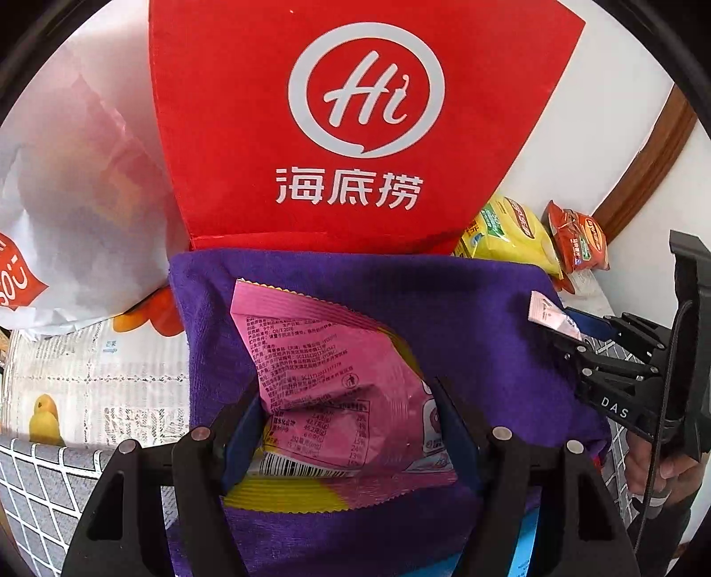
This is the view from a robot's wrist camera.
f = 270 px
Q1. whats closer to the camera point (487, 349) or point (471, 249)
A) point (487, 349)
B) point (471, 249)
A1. A

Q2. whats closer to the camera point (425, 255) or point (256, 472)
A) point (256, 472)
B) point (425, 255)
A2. A

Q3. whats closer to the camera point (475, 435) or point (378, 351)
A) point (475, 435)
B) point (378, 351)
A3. A

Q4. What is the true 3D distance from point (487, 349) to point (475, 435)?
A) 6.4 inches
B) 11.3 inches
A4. A

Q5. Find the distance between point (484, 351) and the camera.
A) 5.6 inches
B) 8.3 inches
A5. B

